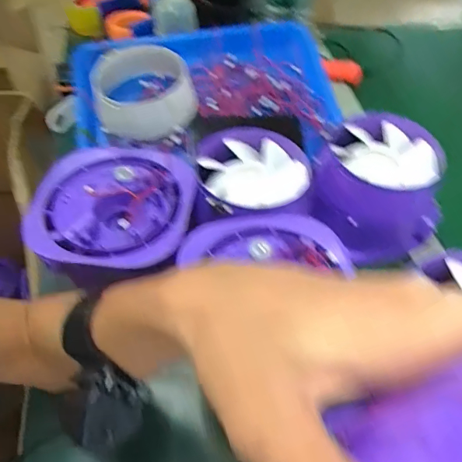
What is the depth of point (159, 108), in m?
0.594
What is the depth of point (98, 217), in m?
0.417
